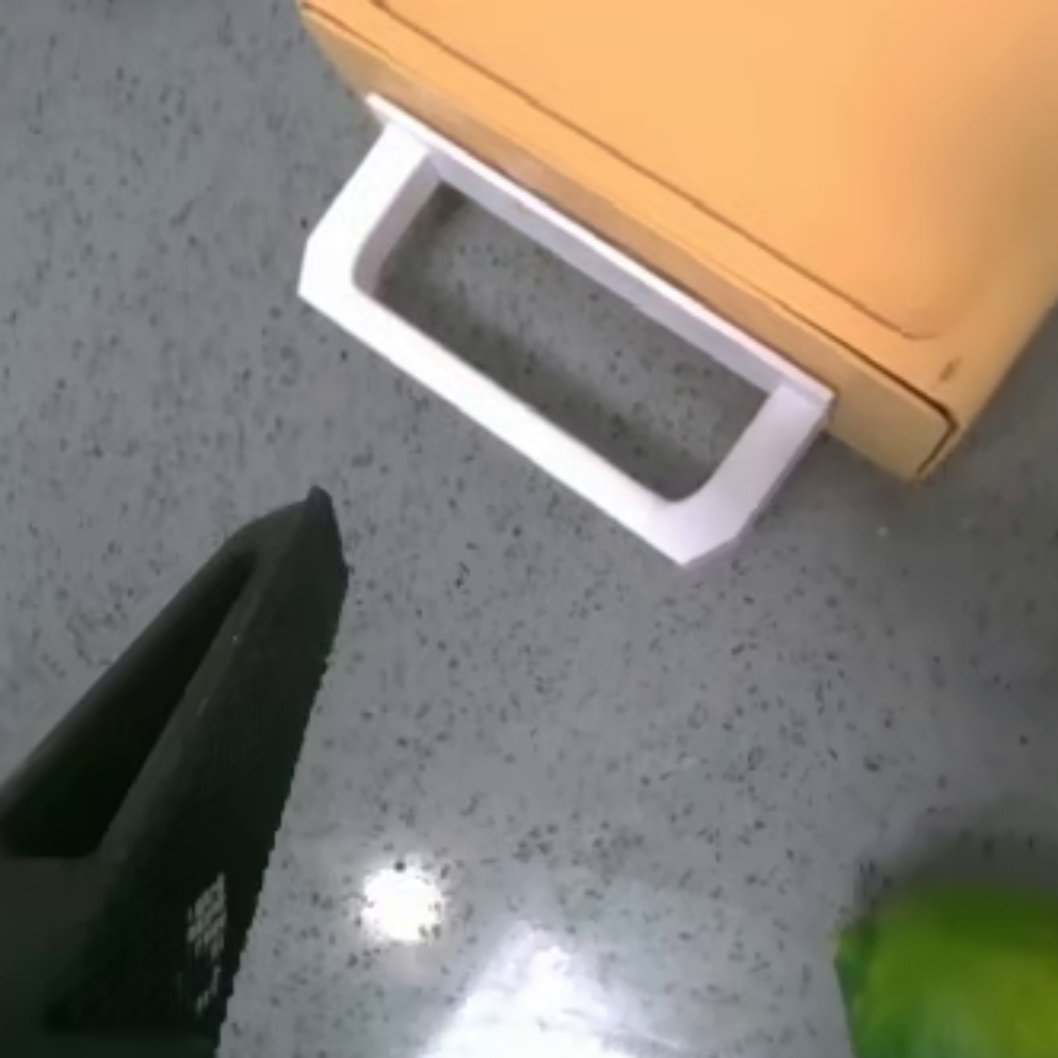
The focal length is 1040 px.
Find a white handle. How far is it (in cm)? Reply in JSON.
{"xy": [692, 525], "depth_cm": 26.8}
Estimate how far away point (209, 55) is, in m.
0.344
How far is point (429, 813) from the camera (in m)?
0.311
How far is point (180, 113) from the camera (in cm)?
34.3
